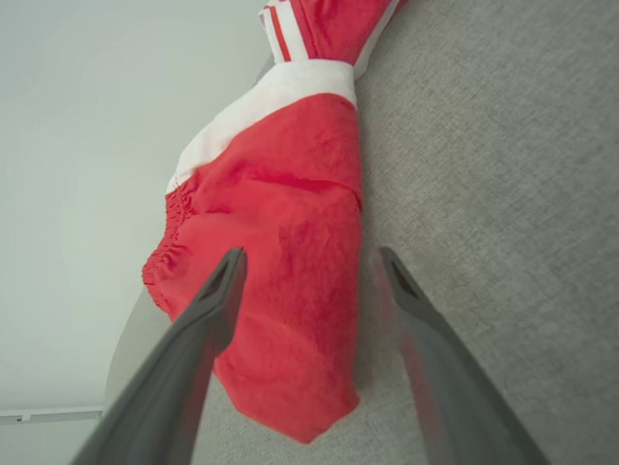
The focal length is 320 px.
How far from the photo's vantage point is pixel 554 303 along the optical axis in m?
0.101

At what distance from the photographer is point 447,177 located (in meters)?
0.131

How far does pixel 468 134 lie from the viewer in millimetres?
128

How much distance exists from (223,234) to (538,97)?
0.139m

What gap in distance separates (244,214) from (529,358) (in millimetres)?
126

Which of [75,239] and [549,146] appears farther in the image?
[75,239]

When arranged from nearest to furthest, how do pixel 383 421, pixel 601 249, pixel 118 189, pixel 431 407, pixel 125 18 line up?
pixel 431 407 < pixel 601 249 < pixel 383 421 < pixel 125 18 < pixel 118 189

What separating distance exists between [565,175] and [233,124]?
14.7 centimetres

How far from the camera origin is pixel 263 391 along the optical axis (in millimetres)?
131

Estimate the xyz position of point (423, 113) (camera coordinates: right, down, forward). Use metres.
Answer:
(0.051, -0.053, 0.144)

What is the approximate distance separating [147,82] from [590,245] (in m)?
0.469

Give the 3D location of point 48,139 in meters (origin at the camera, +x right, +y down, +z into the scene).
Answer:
(-0.358, -0.128, 0.413)

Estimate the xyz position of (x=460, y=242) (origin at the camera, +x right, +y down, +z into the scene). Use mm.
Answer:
(57, 4, 123)

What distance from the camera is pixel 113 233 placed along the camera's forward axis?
1.833 ft

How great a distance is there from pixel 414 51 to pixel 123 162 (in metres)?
0.461

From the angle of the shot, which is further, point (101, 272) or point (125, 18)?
point (101, 272)

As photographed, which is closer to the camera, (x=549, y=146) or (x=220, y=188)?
(x=549, y=146)

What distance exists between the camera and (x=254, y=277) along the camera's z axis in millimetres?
134

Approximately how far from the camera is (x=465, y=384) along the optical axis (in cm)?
6.4

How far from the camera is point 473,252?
119 mm

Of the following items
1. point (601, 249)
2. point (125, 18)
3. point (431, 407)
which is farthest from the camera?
point (125, 18)

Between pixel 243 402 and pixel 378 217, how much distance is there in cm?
10.1

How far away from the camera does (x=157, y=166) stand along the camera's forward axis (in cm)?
49.3
